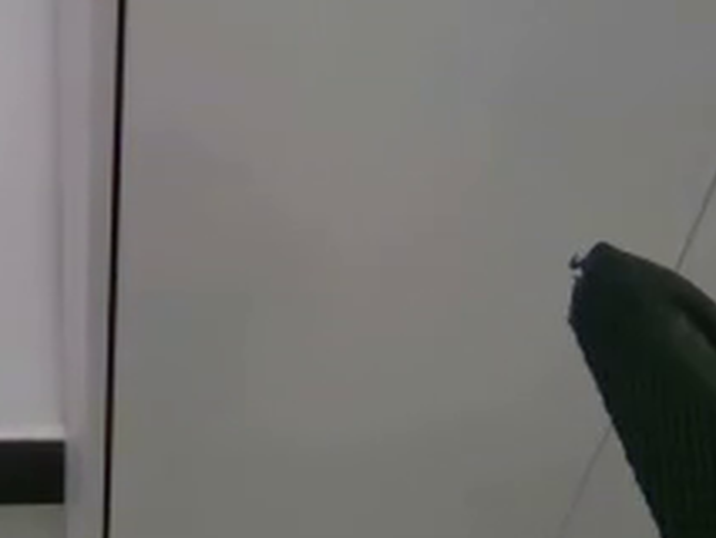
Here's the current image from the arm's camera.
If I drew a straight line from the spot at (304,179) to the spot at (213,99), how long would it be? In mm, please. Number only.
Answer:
54
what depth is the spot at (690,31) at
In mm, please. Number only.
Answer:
451
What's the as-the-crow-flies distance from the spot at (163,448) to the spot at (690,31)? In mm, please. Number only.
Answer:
279
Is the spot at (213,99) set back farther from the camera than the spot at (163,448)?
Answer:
no
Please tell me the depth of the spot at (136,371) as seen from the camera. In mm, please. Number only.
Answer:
471
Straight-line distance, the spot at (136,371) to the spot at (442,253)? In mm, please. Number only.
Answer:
140
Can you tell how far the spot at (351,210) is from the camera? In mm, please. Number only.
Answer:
454
